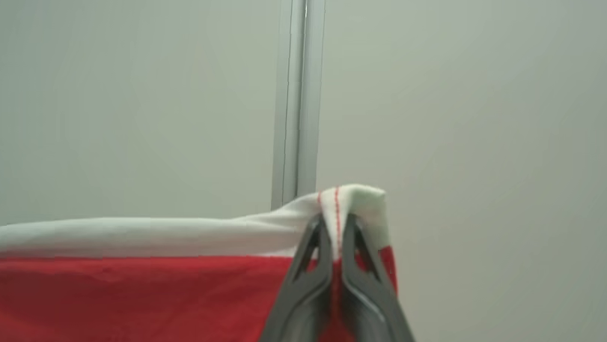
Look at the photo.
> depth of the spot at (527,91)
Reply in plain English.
Around 46 centimetres.
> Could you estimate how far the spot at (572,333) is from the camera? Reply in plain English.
Somewhere near 41 centimetres.
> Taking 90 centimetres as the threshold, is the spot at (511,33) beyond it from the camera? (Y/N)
N
